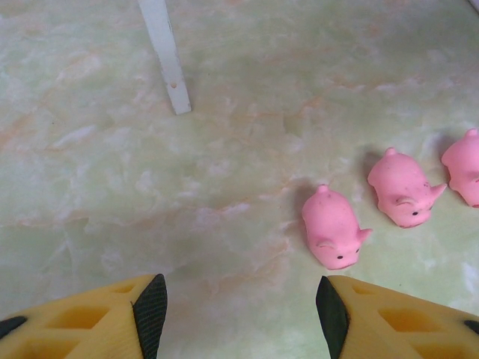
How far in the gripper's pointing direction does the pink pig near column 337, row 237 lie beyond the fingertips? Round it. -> Roughly 2 in.
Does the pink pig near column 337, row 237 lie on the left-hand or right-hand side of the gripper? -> Right.
